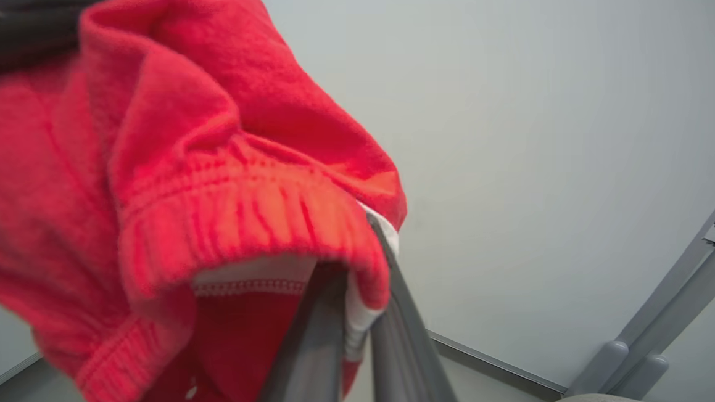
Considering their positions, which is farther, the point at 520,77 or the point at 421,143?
the point at 421,143

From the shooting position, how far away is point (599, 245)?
51.4cm

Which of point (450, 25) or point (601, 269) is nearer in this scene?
point (450, 25)

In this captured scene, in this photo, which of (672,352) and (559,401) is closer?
(559,401)

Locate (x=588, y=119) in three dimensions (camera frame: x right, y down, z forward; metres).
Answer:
(0.346, -0.122, 0.455)

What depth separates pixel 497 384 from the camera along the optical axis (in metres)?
0.696

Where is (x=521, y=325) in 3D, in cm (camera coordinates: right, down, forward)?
(32.9, 25.1, 61.7)

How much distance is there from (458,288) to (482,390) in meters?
0.250

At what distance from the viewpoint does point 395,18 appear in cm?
48.3

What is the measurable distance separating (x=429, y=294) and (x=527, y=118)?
1.308 ft

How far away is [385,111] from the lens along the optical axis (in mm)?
553

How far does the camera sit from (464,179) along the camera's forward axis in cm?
55.2

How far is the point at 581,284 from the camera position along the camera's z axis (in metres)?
0.546

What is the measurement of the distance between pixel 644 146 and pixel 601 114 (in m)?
0.079

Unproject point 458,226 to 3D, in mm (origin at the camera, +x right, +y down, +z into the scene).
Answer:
(193, 49, 588)

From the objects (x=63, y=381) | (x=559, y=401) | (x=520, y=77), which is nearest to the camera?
(x=559, y=401)

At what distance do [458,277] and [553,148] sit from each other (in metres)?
0.298

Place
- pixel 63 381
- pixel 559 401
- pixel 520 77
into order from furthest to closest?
pixel 63 381
pixel 520 77
pixel 559 401

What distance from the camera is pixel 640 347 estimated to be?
1.791ft

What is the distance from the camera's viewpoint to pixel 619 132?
0.447m

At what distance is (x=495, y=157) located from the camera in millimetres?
520

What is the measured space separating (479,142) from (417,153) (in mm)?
106

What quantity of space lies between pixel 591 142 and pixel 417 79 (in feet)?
0.936
